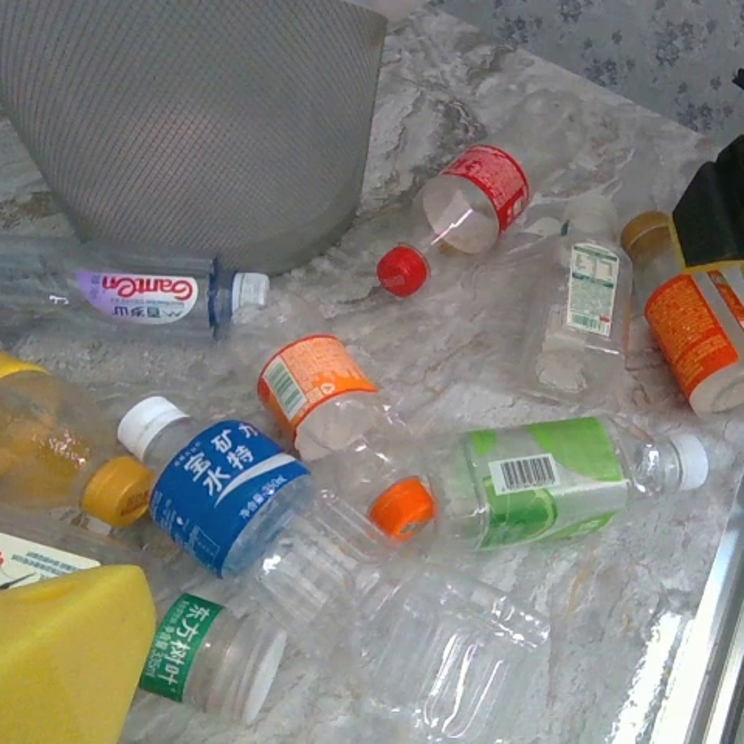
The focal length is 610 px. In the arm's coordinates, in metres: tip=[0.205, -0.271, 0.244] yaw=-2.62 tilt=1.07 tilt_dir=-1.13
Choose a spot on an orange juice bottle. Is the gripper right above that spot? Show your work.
Orange juice bottle: at (25, 440)
Spot straight below the gripper: (380, 735)
Offset right in the picture ≈ -0.170 m
Offset up in the picture ≈ 0.108 m
Picture right, in the arm's axes = (cos(yaw), sin(yaw)) = (cos(-2.62), sin(-2.62)) = (-0.867, -0.498)
Picture up, in the arm's axes = (-sin(yaw), cos(yaw)) = (0.498, -0.867)
Move = offset right * picture right + offset up * picture up = -0.170 * (-0.867, -0.498) + 0.108 * (0.498, -0.867) = (0.201, -0.009) m
Goal = tip + move = (0.205, -0.271) + (0.201, -0.009) = (0.406, -0.280) m
Length of the move = sqrt(0.201^2 + (-0.009)^2) = 0.201 m
Lined up (within 0.02 m)? 0.201 >= 0.02, so no
